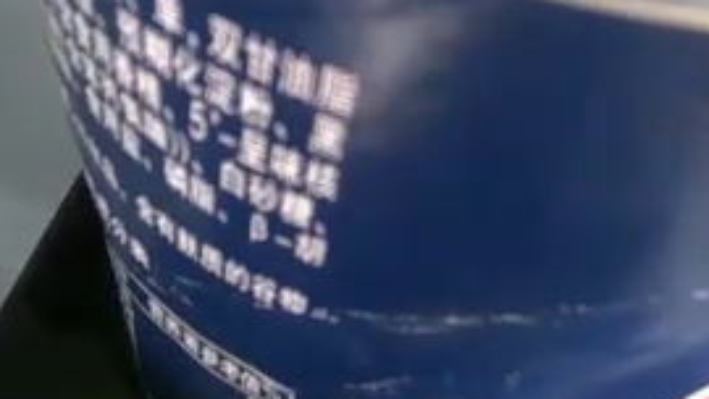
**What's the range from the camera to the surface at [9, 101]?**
Looks like 11.5 in.

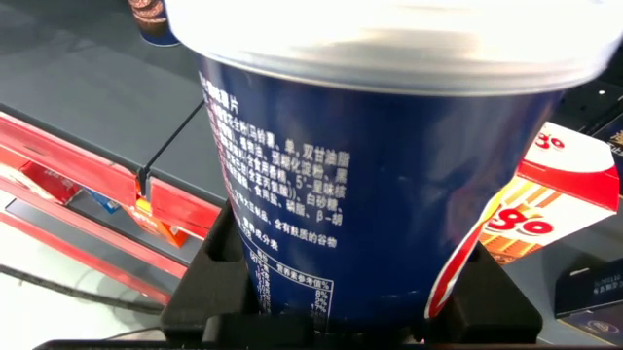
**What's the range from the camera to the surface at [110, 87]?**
Looks like 13.1 in.

